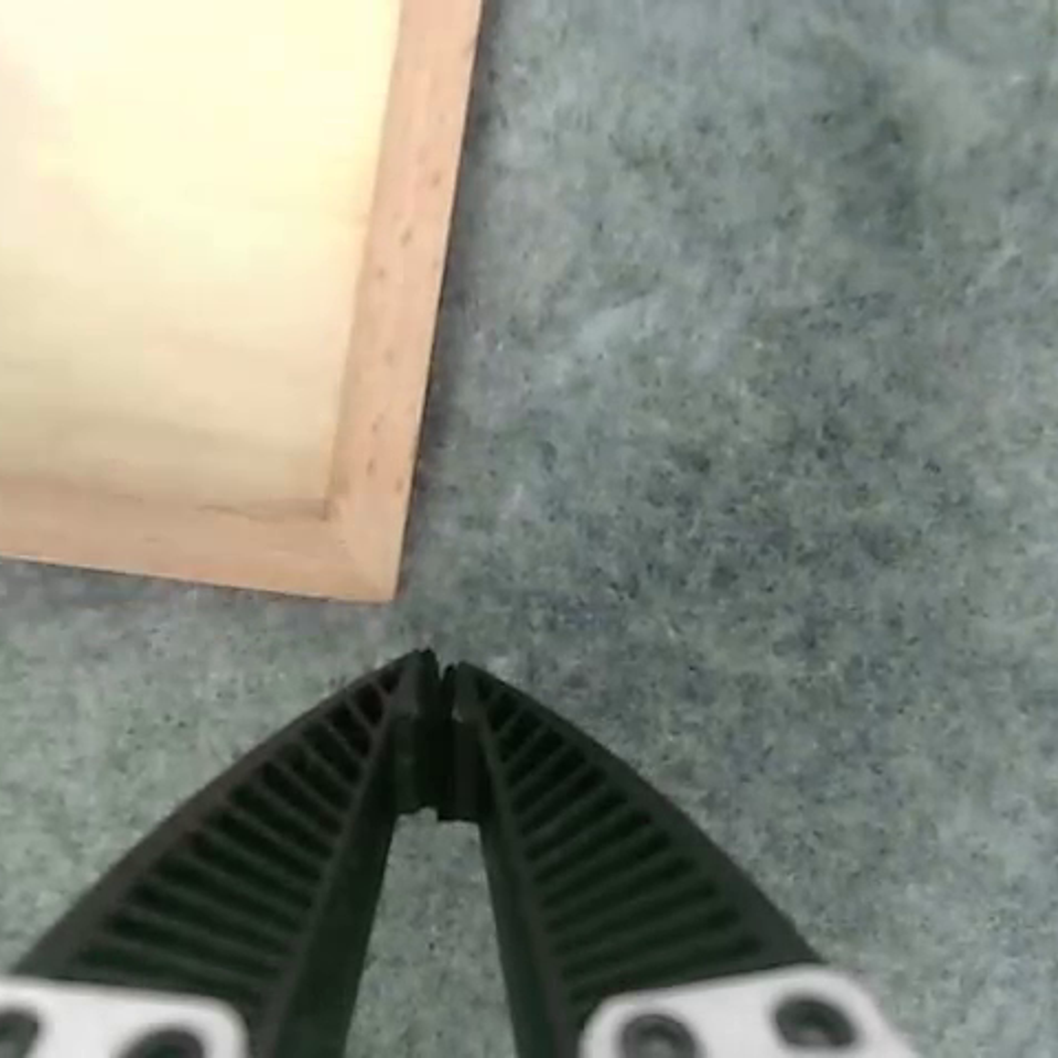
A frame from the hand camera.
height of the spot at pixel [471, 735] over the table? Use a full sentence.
Measured up from the table, the spot at pixel [471, 735] is at 2.7 cm.
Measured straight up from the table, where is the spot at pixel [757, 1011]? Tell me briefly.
The spot at pixel [757, 1011] is 7.1 cm above the table.
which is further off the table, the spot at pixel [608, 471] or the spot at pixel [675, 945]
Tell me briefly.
The one that's higher is the spot at pixel [675, 945].
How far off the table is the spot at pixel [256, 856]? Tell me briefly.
The spot at pixel [256, 856] is 4.6 cm above the table.
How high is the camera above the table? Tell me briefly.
The camera is 13.8 cm above the table.
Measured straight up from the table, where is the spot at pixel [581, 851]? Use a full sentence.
Measured up from the table, the spot at pixel [581, 851] is at 4.9 cm.
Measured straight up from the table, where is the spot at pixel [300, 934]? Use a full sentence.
Relative to the table, the height of the spot at pixel [300, 934] is 5.4 cm.
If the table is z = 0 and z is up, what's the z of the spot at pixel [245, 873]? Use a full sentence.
Relative to the table, the height of the spot at pixel [245, 873] is 4.6 cm.
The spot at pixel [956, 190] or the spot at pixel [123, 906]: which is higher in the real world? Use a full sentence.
Of the spot at pixel [956, 190] and the spot at pixel [123, 906], the spot at pixel [123, 906] is higher.
